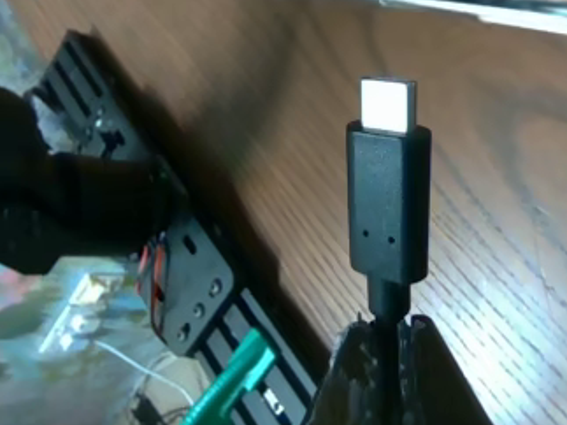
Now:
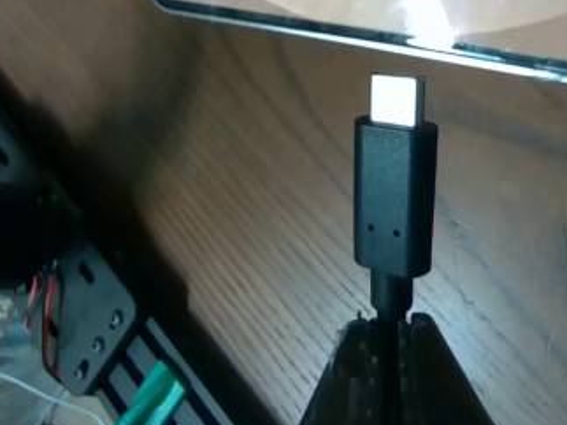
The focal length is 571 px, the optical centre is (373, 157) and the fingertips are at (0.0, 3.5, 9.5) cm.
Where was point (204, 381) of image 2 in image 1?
[293, 349]
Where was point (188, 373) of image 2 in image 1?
[279, 340]
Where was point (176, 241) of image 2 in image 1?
[269, 219]
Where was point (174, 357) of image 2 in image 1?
[266, 325]
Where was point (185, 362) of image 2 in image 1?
[276, 331]
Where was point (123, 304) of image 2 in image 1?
[222, 274]
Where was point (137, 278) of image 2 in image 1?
[234, 252]
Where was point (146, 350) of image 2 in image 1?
[241, 318]
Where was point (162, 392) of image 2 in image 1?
[254, 357]
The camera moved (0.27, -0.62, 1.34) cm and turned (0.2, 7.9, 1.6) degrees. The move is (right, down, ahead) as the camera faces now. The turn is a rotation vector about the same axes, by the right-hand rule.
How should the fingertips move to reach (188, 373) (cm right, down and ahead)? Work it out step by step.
Match in image 1: (279, 340)
Lens distortion: small
Without the rotation = (279, 340) rotated by (-0.2, -7.9, -1.6) degrees = (201, 352)
Parallax in y = 352 - 373 = -21 px
Pixels from centre = 352 - 157 = 195 px
Depth = (focal length * move down - pixels from centre * move ahead) / parallax = (571 * (-0.62) - 195 * 1.34) / (-21) = (-354.02 - 261.3) / (-21) = -615.32 / (-21) = 29.3 cm
Right of the camera = (x - centre x) * depth / focal length = (188 - 373) * 29.3 / 571 = -9.5 cm
Down from the camera = (y - centre y) * depth / focal length = (373 - 157) * 29.3 / 571 = 11.1 cm
From the fingertips = (right, down, depth) - fingertips = (-9.5, 11.1, 29.3) - (0.0, 3.5, 9.5) = (-9.5, 7.6, 19.8) cm
Would closing now pinch that exact spot? no
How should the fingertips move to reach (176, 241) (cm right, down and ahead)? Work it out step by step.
Match in image 1: (269, 219)
Lens distortion: small
Without the rotation = (269, 219) rotated by (-0.2, -7.9, -1.6) degrees = (187, 227)
Parallax in y = 227 - 241 = -14 px
Pixels from centre = 227 - 157 = 70 px
Depth = (focal length * move down - pixels from centre * move ahead) / parallax = (571 * (-0.62) - 70 * 1.34) / (-14) = (-354.02 - 93.8) / (-14) = -447.82 / (-14) = 32.0 cm
Right of the camera = (x - centre x) * depth / focal length = (176 - 373) * 32.0 / 571 = -11.0 cm
Down from the camera = (y - centre y) * depth / focal length = (241 - 157) * 32.0 / 571 = 4.7 cm
From the fingertips = (right, down, depth) - fingertips = (-11.0, 4.7, 32.0) - (0.0, 3.5, 9.5) = (-11.0, 1.2, 22.5) cm
Would closing now pinch that exact spot? no
